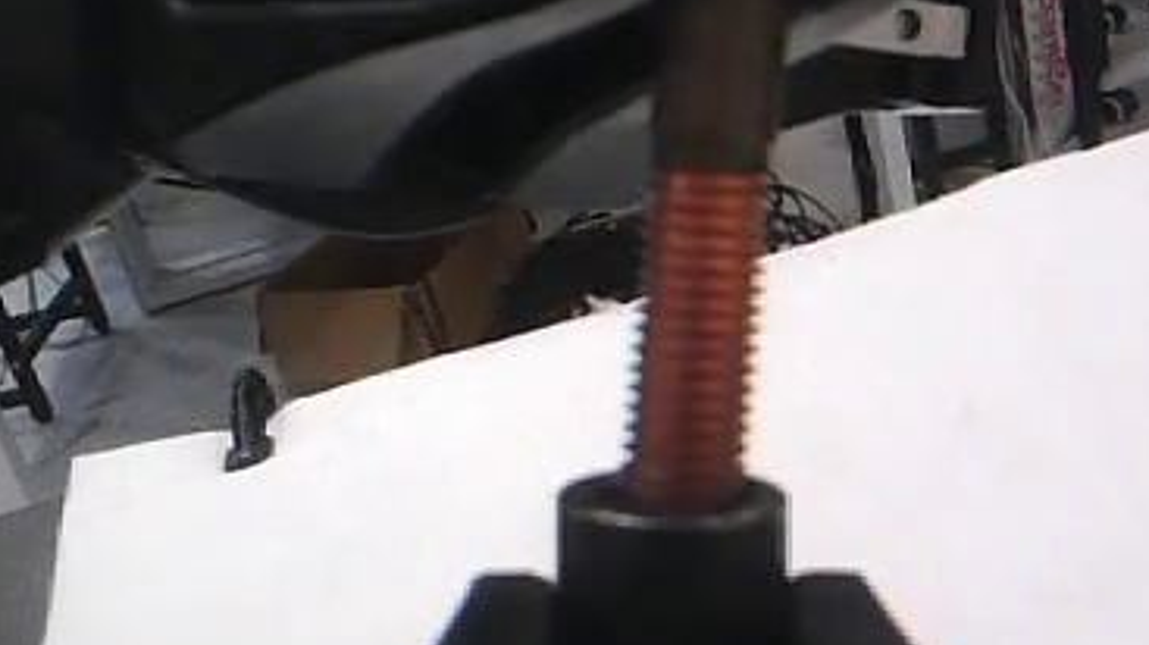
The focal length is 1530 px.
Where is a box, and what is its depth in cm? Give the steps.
Pixel: (358, 311)
Opposite edges: (264, 333), (524, 254)
Apparent span = √((524 - 264)² + (333 - 254)²) = 272 px
Real span ≈ 37.7 cm
Distance = focal length × real span / apparent span = 1530 × 37.7 / 272 = 212.1 cm
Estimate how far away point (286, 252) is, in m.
2.93
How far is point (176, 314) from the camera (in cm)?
280.3
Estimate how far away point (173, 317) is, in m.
2.79
